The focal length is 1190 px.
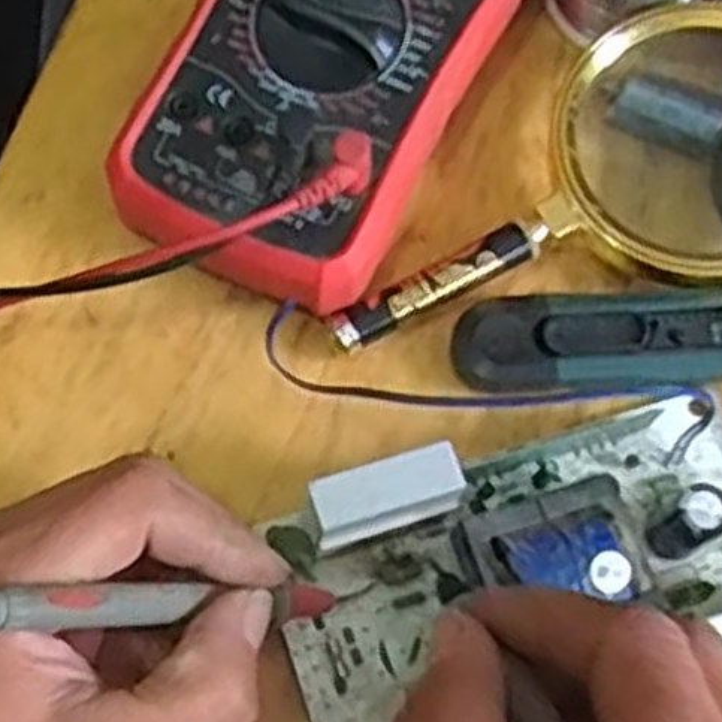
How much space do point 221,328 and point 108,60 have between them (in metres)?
0.11

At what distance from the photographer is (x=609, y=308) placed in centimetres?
37.6

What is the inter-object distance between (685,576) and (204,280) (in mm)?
174

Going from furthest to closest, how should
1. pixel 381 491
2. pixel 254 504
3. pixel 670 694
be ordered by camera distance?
pixel 254 504, pixel 381 491, pixel 670 694

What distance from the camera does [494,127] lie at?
414 millimetres

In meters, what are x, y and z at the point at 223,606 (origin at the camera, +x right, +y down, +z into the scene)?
(-0.034, 0.060, 0.287)

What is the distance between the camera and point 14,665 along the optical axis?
0.26 m

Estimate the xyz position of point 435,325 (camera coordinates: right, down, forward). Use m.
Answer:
(0.023, -0.011, 0.385)

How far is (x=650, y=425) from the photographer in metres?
0.37

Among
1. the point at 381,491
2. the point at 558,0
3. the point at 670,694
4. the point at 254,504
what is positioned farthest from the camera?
the point at 558,0

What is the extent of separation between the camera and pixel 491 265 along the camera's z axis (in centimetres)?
37.6

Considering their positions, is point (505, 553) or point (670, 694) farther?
point (505, 553)

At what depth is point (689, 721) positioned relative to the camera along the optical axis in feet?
0.78

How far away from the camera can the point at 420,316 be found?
1.246 feet

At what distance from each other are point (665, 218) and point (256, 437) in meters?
0.15

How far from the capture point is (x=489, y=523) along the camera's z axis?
325 mm

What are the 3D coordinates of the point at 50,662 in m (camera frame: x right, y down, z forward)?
(-0.073, 0.071, 0.267)

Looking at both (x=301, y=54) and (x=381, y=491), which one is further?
(x=301, y=54)

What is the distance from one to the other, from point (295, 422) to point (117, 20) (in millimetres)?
160

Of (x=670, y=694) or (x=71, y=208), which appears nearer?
(x=670, y=694)

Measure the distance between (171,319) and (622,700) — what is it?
0.643 feet

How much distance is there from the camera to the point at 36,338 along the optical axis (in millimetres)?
374

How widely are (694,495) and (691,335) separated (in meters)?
0.06
